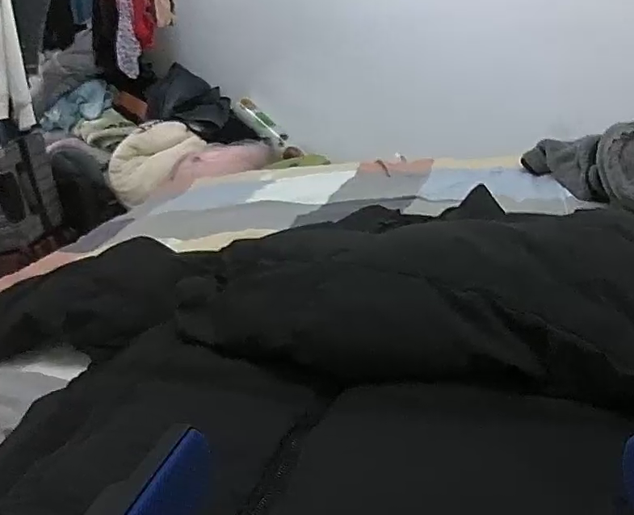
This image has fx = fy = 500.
From the camera, how far is the jacket at (415, 391) in m?
0.32

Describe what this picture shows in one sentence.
A black padded jacket is spread out on a bed with a colourful patchwork-patterned sheet, with clothes and bedding piled up by a pale wall behind it.

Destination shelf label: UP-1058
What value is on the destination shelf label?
UP-1058

Which would the camera see as farther away: the point at (212, 144) or the point at (2, 199)?
point at (212, 144)

Let me know the depth of the point at (235, 396). (Unit: m)
0.36

Give the depth of the point at (197, 61) relative to the camera. (Unit: m)
2.15

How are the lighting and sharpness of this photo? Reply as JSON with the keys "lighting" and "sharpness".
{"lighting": "dim indoor light", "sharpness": "slightly soft"}

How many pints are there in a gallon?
8 pints

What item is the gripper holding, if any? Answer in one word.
Nothing

